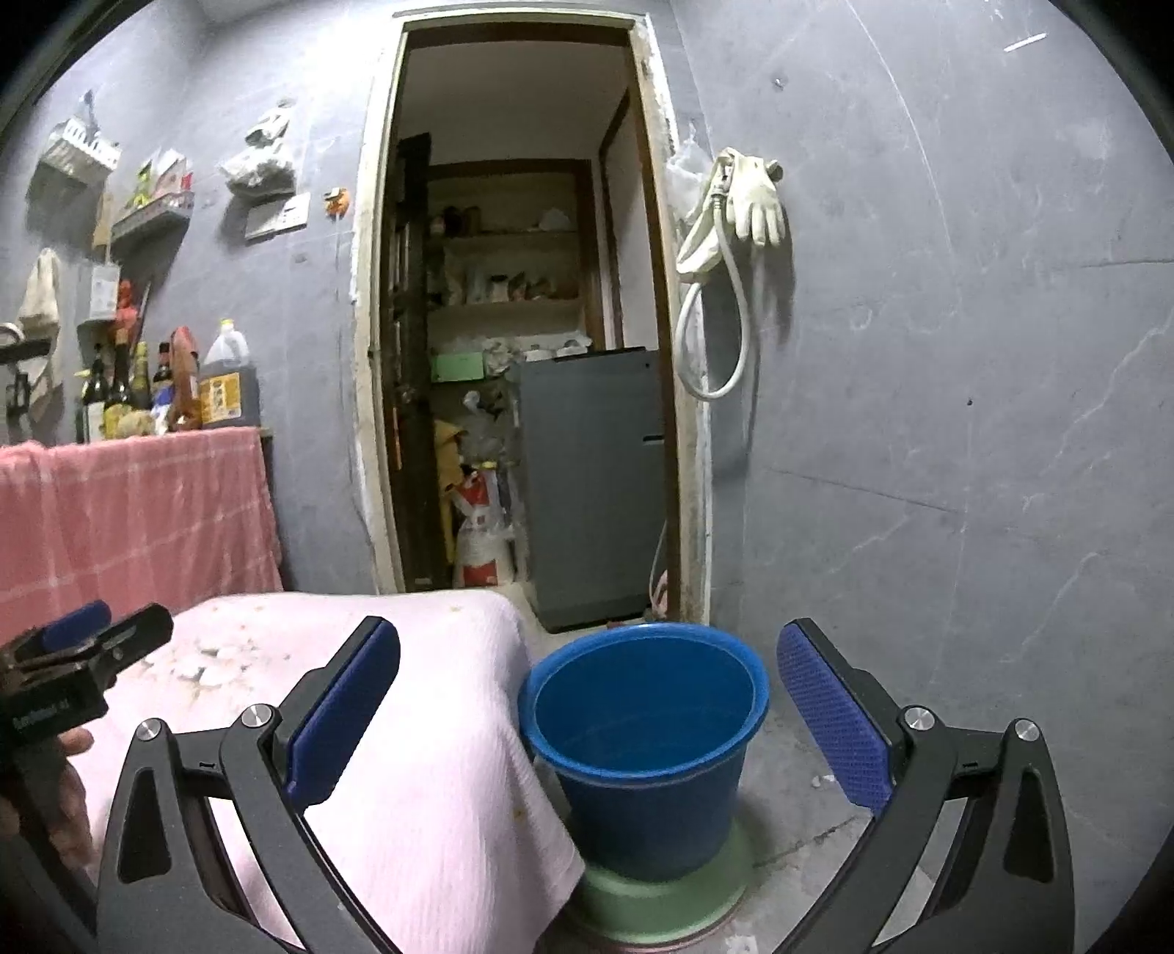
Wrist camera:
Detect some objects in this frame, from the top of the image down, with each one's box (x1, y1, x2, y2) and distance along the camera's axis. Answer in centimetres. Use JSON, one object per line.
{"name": "white plastic bag", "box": [666, 123, 713, 224], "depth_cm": 82.6}
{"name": "white glove", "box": [726, 150, 785, 247], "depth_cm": 66.3}
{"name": "white glove", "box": [677, 193, 721, 283], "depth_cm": 80.3}
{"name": "plastic jug", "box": [200, 319, 260, 429], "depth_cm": 69.5}
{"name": "white plastic bag", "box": [482, 338, 514, 376], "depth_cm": 205.8}
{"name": "gray refrigerator", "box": [508, 349, 666, 631], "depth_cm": 132.9}
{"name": "green box", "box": [431, 352, 485, 382], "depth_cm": 193.8}
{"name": "white plastic bag", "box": [456, 390, 503, 466], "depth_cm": 191.0}
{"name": "white plastic bag", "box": [451, 471, 515, 588], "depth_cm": 183.0}
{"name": "pink cloth", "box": [73, 589, 584, 954], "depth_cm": 19.9}
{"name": "blue plastic bucket", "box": [519, 623, 769, 881], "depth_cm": 58.2}

